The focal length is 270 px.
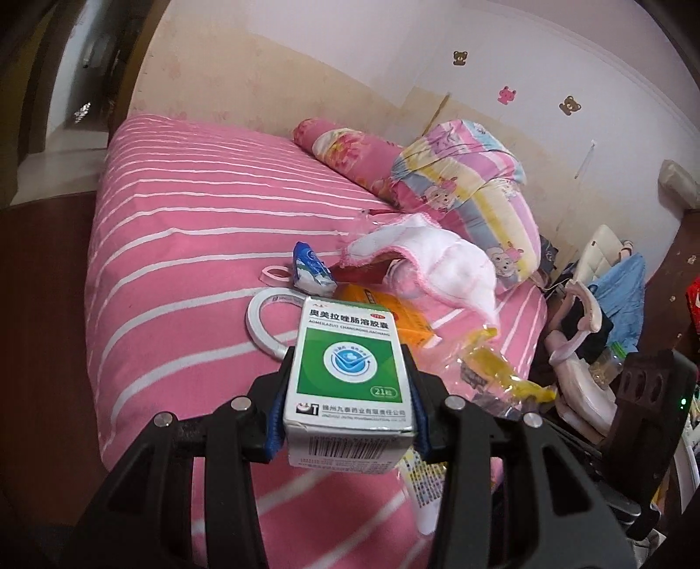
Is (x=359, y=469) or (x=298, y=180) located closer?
(x=359, y=469)

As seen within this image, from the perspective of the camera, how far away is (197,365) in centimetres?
19.7

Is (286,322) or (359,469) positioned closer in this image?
(359,469)

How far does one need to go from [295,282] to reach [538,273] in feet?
4.856

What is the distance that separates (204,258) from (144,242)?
9.0 centimetres

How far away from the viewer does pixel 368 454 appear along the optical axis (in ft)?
0.264

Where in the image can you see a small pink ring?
(274, 274)

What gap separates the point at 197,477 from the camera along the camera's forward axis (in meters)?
0.128

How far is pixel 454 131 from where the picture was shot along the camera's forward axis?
2.394 feet

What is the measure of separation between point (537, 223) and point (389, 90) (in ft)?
5.104

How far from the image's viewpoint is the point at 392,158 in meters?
0.933

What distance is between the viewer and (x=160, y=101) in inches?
34.64

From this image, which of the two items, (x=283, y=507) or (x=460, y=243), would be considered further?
(x=460, y=243)

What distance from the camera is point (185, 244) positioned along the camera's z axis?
0.298 meters

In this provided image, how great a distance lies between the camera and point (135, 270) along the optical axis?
0.239 m

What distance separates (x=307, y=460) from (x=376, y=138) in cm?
117.5

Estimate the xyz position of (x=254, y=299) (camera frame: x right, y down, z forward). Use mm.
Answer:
(-100, 15, 276)

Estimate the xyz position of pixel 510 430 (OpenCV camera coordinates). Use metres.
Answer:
(0.051, 0.045, 0.064)

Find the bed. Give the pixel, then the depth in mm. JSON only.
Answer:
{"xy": [184, 245], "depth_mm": 295}

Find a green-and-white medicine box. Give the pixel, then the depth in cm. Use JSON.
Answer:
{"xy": [347, 381], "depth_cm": 8.8}
